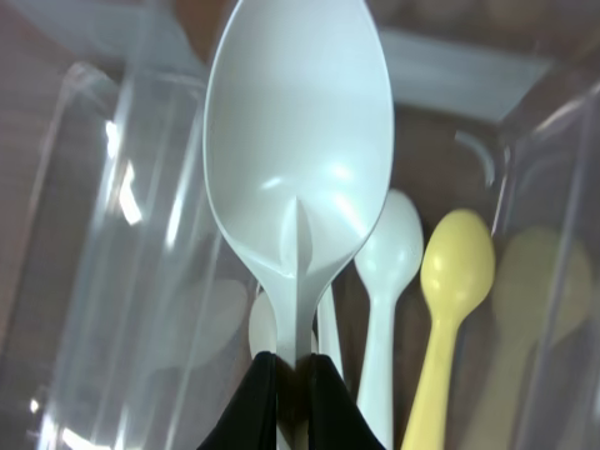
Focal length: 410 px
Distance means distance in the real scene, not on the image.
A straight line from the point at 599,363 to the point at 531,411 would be 4.0 centimeters long.
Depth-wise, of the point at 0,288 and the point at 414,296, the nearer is the point at 414,296.
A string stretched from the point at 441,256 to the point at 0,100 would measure 29.0 centimeters.
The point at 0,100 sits 26.0 centimeters from the camera.
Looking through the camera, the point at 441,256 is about 19.7 centimeters away.
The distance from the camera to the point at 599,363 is 19.6 centimeters.
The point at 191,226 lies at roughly 23.2 centimeters from the camera.
